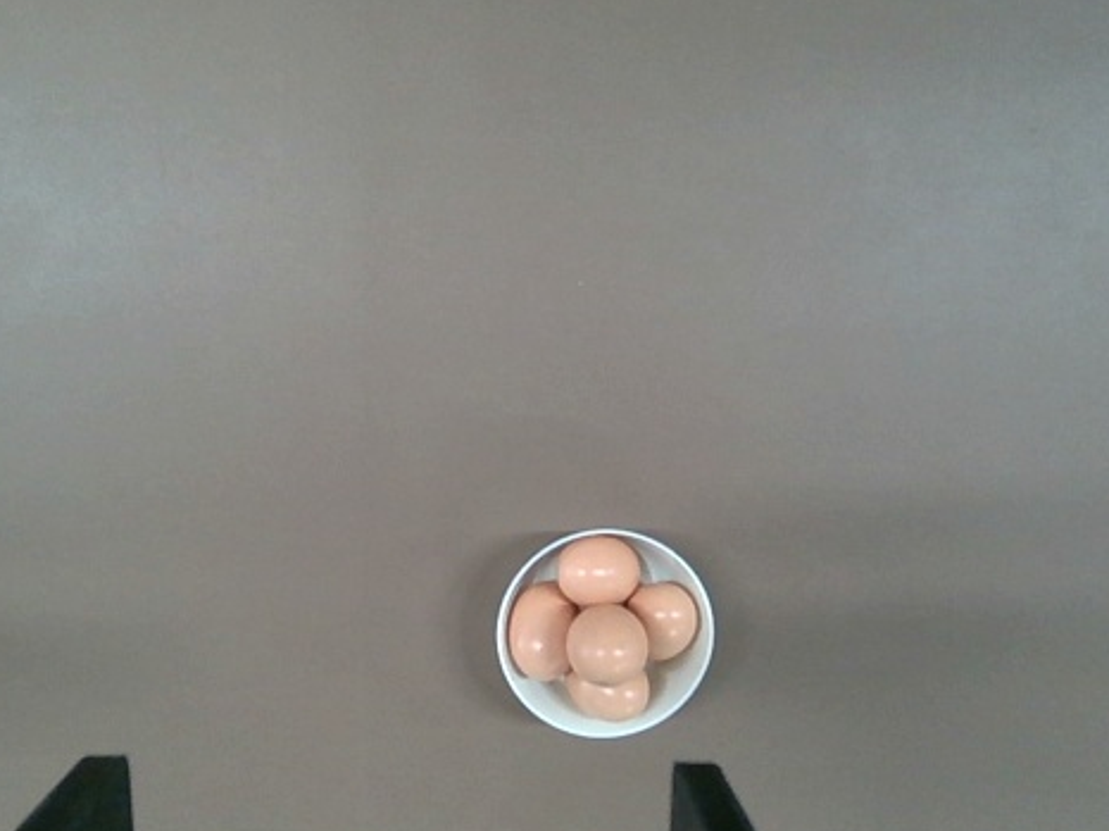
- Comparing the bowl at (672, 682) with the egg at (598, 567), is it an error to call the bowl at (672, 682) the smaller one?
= yes
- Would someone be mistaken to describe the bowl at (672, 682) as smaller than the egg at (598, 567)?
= yes
